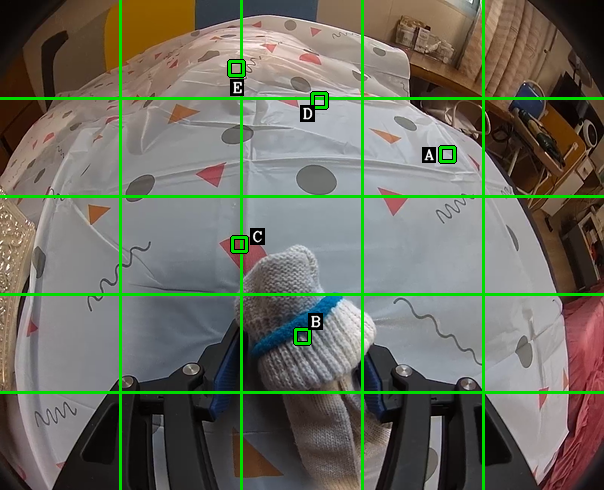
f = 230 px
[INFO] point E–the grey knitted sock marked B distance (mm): 301
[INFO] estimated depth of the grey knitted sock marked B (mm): 83
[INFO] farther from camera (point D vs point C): point D
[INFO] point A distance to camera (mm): 206
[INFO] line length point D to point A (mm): 166
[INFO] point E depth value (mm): 202
